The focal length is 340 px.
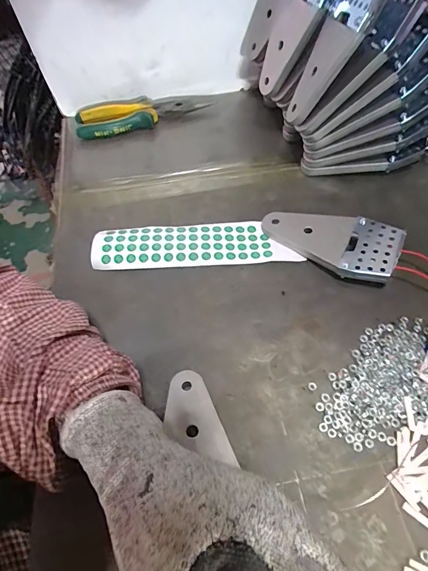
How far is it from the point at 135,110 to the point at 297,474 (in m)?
0.471

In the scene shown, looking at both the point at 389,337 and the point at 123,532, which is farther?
the point at 389,337

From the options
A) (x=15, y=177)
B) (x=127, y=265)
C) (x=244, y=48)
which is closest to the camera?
(x=127, y=265)

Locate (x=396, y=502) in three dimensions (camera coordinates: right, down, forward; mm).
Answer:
(134, 159, 247)

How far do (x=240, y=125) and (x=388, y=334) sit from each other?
0.329 metres

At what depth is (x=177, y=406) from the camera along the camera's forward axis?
0.271 meters

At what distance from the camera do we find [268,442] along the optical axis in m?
0.273

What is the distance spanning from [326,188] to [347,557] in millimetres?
357

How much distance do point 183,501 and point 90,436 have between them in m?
0.068

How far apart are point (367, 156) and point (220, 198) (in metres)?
0.176

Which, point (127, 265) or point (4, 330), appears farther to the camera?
point (127, 265)

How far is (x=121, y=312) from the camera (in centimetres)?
33.1

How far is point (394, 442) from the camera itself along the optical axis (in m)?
0.266

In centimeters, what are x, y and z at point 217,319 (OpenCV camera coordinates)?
(0.4, 3.2, 32.4)

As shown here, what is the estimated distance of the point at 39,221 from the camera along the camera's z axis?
149.7cm

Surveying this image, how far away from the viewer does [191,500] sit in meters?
0.159

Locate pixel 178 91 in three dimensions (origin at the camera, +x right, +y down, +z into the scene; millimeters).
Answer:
(-54, -297, 516)

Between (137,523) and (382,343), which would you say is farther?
(382,343)

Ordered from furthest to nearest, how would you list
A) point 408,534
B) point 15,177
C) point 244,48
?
point 15,177 > point 244,48 > point 408,534

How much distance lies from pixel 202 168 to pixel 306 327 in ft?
0.803

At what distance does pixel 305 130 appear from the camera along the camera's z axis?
14.39 inches

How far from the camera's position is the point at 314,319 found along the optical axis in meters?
0.321

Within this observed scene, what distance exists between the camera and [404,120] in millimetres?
350
